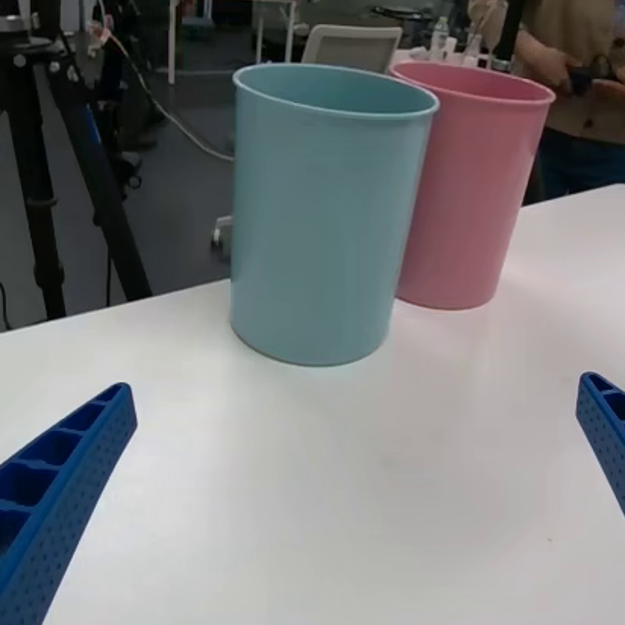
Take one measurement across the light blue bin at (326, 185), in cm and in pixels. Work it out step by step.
Physical span: about 13.2 cm
Edges: (234, 213), (410, 216)
Span in the image = sqrt((410 - 234)^2 + (216 - 213)^2) = 176 px
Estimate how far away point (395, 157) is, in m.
0.405
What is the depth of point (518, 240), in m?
0.776
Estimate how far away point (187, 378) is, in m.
0.441
